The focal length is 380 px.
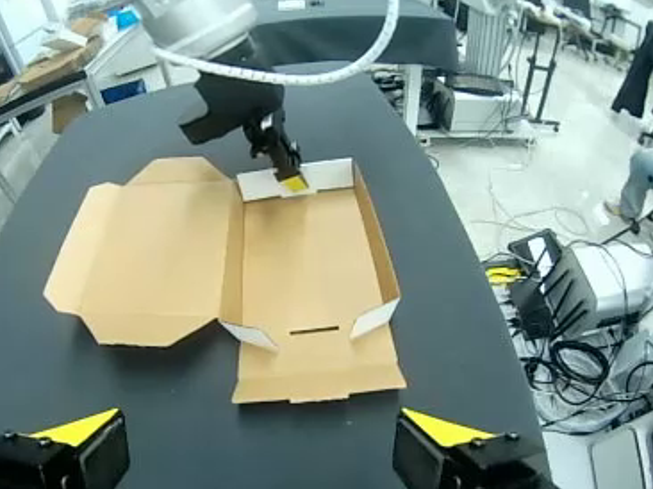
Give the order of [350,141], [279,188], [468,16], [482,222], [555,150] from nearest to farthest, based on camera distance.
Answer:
[279,188]
[350,141]
[482,222]
[468,16]
[555,150]

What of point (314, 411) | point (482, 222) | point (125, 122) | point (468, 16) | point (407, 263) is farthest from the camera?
point (468, 16)

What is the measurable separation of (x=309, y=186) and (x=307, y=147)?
0.367 feet

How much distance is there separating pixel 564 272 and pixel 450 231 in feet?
2.806

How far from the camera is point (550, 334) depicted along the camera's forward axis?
3.350ft

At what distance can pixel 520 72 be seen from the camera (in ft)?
6.598

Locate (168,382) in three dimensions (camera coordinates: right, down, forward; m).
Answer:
(-0.143, 0.127, 0.305)

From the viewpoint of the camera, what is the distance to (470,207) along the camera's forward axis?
1.546 m

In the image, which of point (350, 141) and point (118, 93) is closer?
point (350, 141)

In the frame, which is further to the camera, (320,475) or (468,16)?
(468,16)

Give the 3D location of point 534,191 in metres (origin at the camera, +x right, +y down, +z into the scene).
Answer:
(1.031, -0.279, 1.634)

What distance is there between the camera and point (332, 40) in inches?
44.58

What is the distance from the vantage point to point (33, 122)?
2.554 metres

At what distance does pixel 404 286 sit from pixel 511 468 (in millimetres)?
311

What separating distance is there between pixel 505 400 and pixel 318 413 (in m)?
0.171

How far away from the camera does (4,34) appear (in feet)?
6.726

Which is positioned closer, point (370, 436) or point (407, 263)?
point (370, 436)

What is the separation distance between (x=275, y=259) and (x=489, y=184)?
153.9cm

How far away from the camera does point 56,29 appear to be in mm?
1066

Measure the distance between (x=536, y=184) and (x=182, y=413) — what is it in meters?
1.882

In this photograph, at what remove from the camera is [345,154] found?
52.7 centimetres

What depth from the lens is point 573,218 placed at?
1.521 m

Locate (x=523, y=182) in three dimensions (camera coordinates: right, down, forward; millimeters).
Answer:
(991, -324, 1673)
